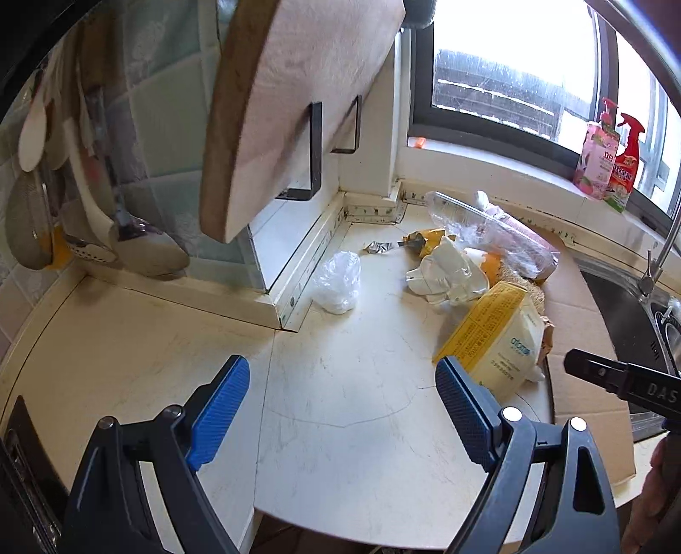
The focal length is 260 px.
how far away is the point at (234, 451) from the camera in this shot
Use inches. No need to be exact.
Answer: 7 inches
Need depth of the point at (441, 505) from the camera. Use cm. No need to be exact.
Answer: 15 centimetres
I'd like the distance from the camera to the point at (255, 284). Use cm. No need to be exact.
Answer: 26 centimetres
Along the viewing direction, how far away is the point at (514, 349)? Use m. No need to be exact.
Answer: 0.20 metres
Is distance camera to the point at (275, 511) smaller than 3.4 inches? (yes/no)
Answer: No
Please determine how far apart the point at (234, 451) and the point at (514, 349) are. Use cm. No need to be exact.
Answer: 27 centimetres
